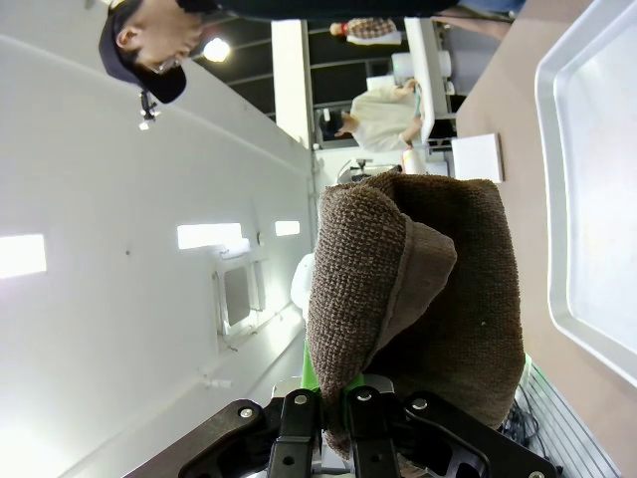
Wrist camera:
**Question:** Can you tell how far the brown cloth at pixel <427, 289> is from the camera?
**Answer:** That's 0.4 feet.

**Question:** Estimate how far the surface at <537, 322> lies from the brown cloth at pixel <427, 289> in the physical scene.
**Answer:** My estimate is 1.9 feet.

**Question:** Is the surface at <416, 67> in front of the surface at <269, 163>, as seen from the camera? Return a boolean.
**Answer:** true

